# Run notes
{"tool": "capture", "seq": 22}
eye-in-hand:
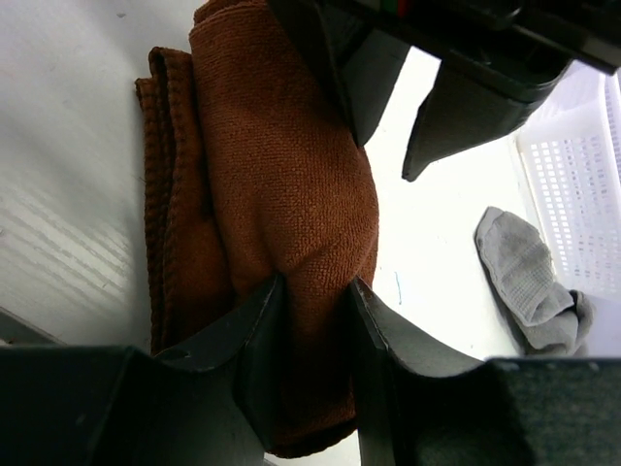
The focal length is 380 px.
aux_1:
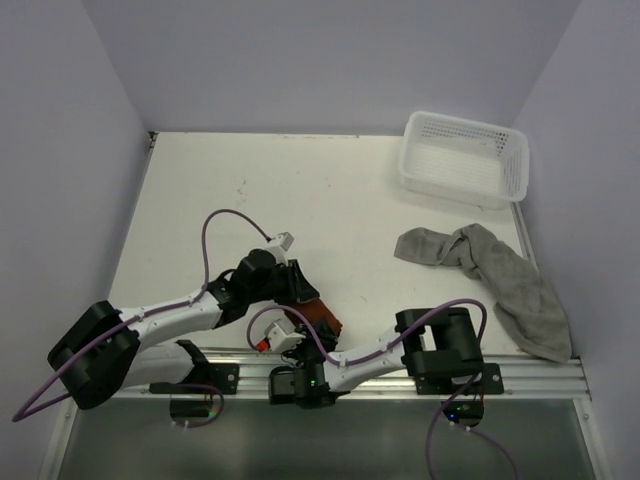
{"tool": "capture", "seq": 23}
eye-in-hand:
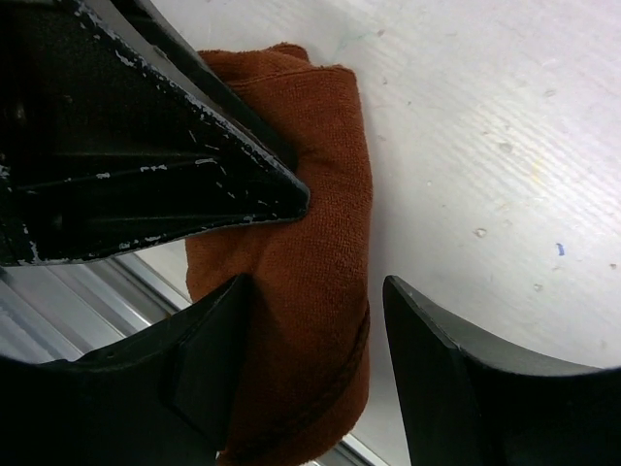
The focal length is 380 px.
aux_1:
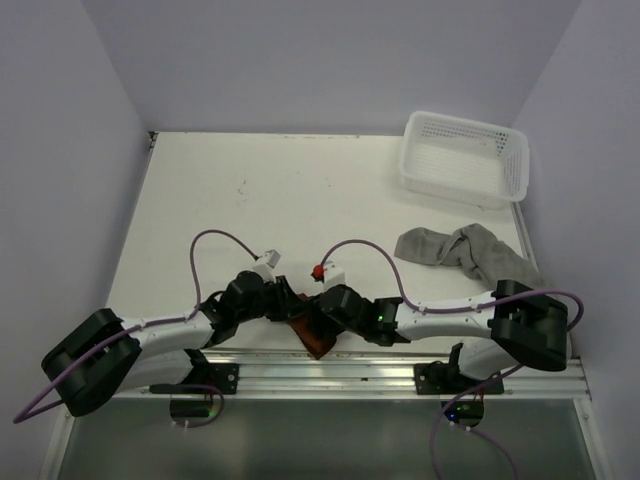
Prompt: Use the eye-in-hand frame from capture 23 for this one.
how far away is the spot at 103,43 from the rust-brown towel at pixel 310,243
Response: 0.081 m.

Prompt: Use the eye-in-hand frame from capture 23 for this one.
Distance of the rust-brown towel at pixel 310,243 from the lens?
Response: 0.133 m.

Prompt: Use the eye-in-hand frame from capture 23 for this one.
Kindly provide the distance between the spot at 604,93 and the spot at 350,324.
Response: 0.128 m.

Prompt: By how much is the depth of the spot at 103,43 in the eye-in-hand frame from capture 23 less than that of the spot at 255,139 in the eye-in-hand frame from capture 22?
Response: 0.059 m.

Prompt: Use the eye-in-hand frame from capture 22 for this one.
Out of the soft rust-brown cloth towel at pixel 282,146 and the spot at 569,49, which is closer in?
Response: The spot at 569,49.

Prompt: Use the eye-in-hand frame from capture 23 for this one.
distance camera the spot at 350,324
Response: 0.136 m.

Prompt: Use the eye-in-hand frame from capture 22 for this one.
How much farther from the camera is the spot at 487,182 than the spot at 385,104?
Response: 0.276 m.

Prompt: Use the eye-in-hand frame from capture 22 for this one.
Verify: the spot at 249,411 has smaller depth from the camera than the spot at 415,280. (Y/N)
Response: Y.

